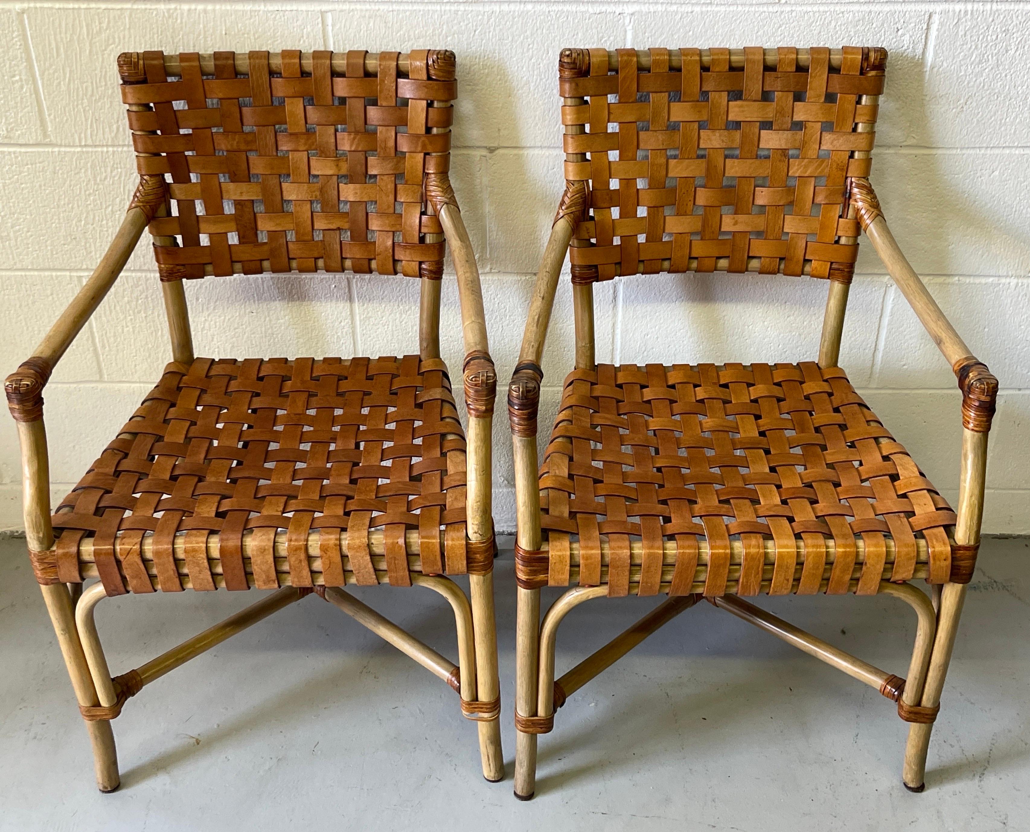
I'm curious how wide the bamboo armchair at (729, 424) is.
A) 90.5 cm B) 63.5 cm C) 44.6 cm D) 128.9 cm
B
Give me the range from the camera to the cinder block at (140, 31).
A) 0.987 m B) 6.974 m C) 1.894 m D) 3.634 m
C
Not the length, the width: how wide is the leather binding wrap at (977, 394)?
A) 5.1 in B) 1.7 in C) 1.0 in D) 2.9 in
B
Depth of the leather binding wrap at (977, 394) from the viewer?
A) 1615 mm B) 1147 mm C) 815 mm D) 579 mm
A
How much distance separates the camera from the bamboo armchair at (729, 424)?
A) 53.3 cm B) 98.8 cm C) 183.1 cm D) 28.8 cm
C
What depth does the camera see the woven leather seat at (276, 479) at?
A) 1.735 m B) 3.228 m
A
